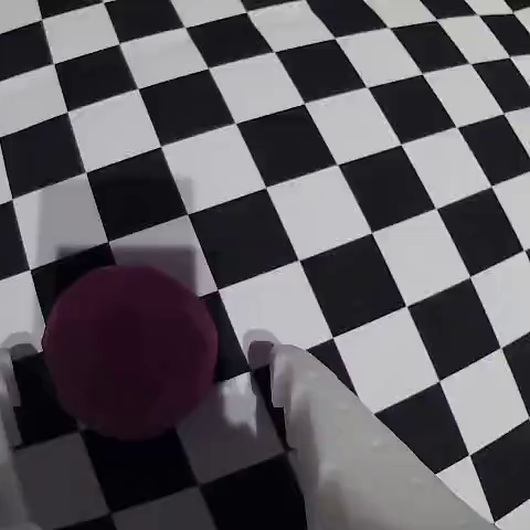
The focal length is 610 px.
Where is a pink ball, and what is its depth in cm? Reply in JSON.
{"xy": [130, 339], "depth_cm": 10.7}
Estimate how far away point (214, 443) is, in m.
0.13
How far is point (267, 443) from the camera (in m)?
0.13
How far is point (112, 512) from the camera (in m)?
0.12
